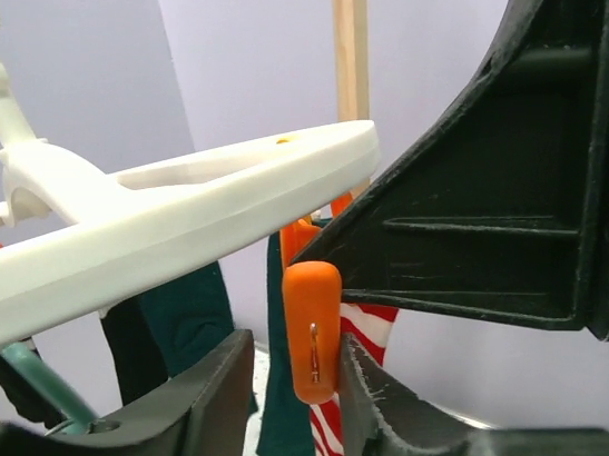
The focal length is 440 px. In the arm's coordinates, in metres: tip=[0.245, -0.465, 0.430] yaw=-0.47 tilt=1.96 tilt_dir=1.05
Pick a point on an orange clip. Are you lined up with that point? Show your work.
Orange clip: at (312, 331)
Going straight down, the gripper lands at: (294, 342)
Error right in the image ≈ 0.008 m
Error up in the image ≈ -0.016 m (as if seen from straight overhead; perspective puts the point's pixel above the landing spot)
Image right, in the arm's axes = (cos(yaw), sin(yaw)) = (cos(-0.47), sin(-0.47)) = (0.892, -0.453)
Image up, in the arm's axes = (-sin(yaw), cos(yaw)) = (0.453, 0.892)
Move = error right * image right + error up * image up = 0.008 * (0.892, -0.453) + (-0.016) * (0.453, 0.892) = (0.000, -0.018) m
New position = tip + move = (0.245, -0.465) + (0.000, -0.018) = (0.245, -0.483) m
Distance to move = sqrt(0.000^2 + (-0.018)^2) = 0.018 m
Lined up (within 0.02 m)? 0.018 < 0.02, so yes
